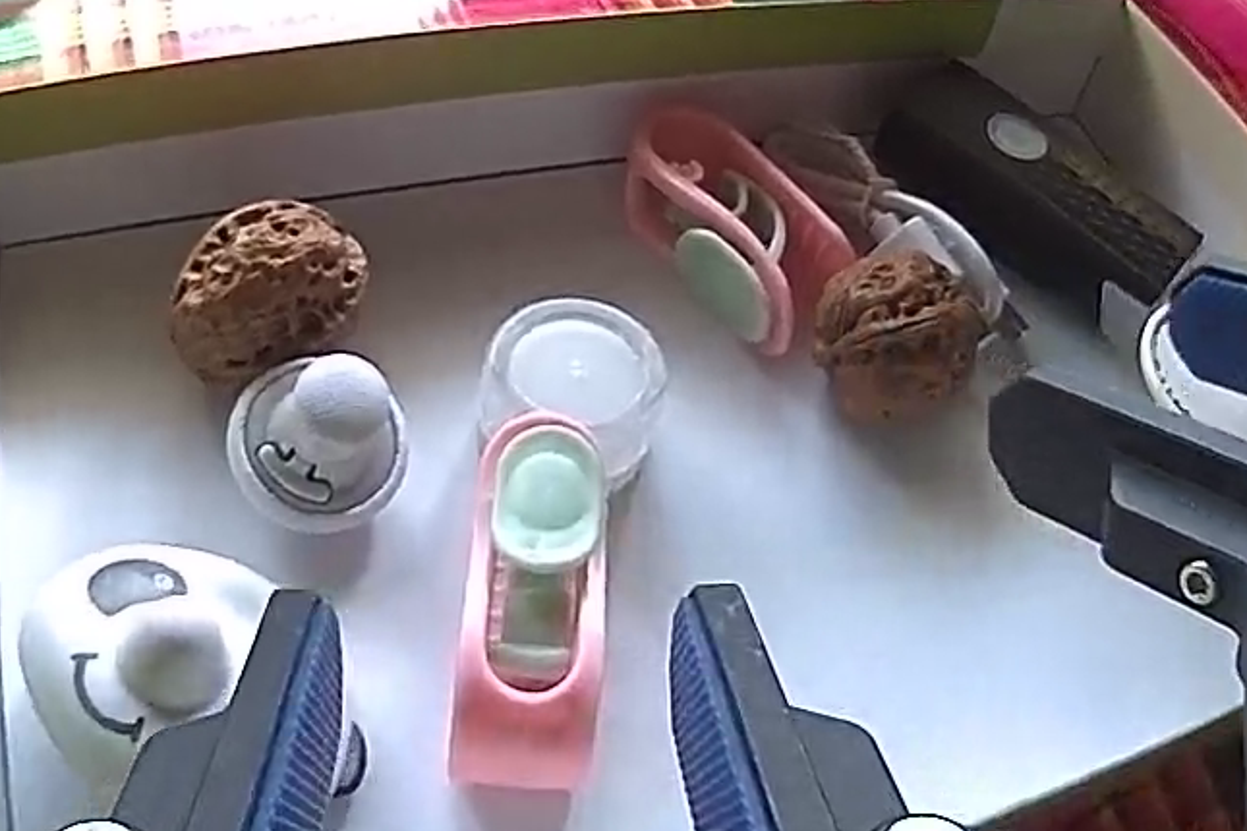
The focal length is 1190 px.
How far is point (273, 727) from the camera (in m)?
0.10
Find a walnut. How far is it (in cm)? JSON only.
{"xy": [269, 290], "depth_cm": 16.9}
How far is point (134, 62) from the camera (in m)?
0.24
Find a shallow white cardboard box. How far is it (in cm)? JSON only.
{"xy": [1010, 675], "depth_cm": 16.4}
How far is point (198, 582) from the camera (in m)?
0.15
